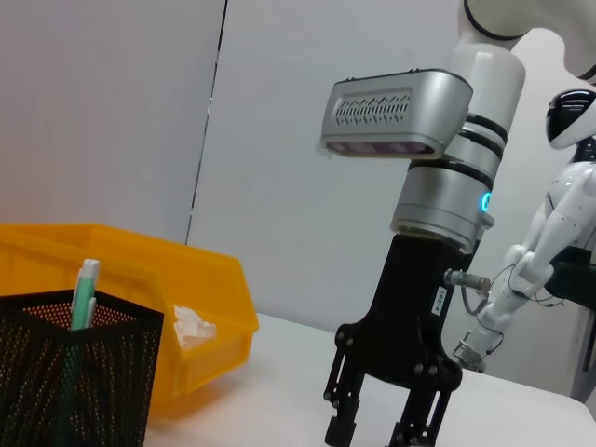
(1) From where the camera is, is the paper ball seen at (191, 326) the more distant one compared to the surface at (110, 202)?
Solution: no
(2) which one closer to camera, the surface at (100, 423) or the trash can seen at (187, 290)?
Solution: The surface at (100, 423) is in front.
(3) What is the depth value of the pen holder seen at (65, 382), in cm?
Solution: The camera is 30.1 cm from the pen holder seen at (65, 382).
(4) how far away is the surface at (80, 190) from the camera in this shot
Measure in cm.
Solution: 65.8 cm or so.
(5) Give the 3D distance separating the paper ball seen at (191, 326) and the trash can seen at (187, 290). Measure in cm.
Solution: About 6.8 cm.
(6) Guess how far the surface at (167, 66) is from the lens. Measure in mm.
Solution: 759 mm or so.
